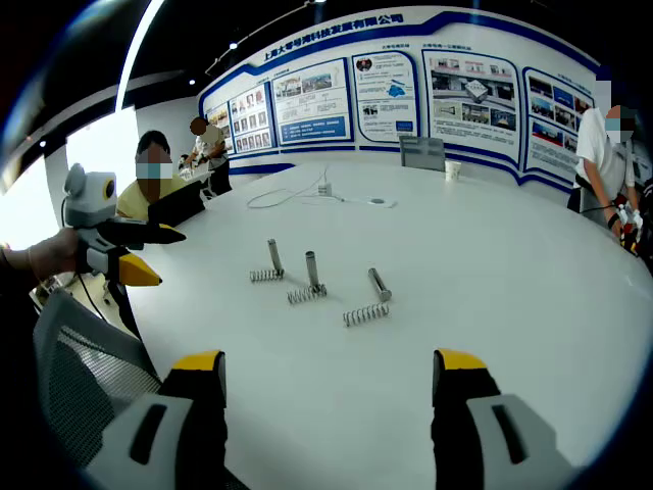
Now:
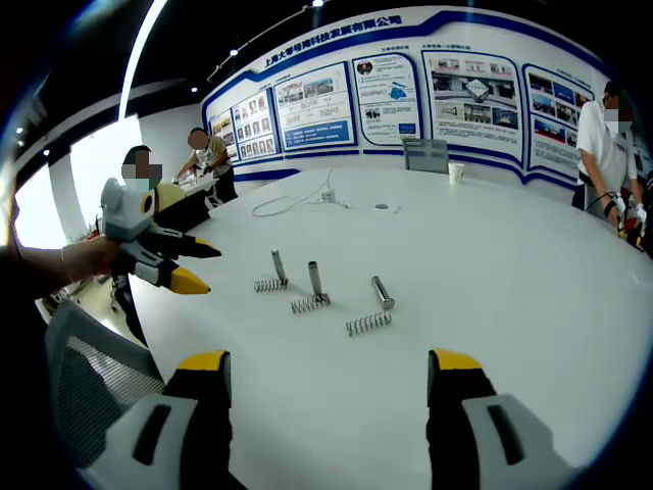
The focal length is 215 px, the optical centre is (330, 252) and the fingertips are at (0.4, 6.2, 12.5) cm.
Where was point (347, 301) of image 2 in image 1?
[344, 292]
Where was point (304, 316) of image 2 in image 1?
[300, 308]
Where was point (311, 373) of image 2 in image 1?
[308, 365]
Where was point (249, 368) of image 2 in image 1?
[244, 361]
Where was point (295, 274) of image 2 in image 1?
[291, 264]
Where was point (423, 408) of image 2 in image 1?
[428, 408]
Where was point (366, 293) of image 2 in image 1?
[363, 284]
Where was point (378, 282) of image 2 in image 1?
[375, 273]
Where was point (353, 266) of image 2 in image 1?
[350, 256]
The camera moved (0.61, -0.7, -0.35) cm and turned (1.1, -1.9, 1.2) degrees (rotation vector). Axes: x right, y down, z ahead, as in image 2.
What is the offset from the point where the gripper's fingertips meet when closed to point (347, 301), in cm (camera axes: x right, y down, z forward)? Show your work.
Match in image 1: (344, 292)
Lens distortion: small
Corrected for the turn = (344, 292) rotated by (-1.1, 1.9, -1.2) degrees = (352, 296)
Parallax in x = 352 - 347 = 5 px, too small to triangulate
Estimated depth ≈ 28.1 cm
Right of the camera = (x - centre x) * depth / focal length = (347 - 330) * 28.1 / 215 = 2.2 cm
Down from the camera = (y - centre y) * depth / focal length = (301 - 252) * 28.1 / 215 = 6.4 cm
From the fingertips = (right, down, depth) - fingertips = (2.2, 6.4, 28.1) - (0.4, 6.2, 12.5) = (1.8, 0.2, 15.6) cm
Between the fingers? no
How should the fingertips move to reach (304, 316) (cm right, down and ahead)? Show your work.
Match in image 1: (300, 308)
Lens distortion: small
Corrected for the turn = (300, 308) rotated by (-1.1, 1.9, -1.2) degrees = (308, 313)
Parallax in x = 308 - 304 = 4 px, too small to triangulate
Estimated depth ≈ 26.4 cm
Right of the camera ≈ -3.3 cm
Down from the camera ≈ 8.2 cm
From the fingertips = (right, down, depth) - fingertips = (-3.3, 8.2, 26.4) - (0.4, 6.2, 12.5) = (-3.7, 2.0, 13.9) cm
Between the fingers? no
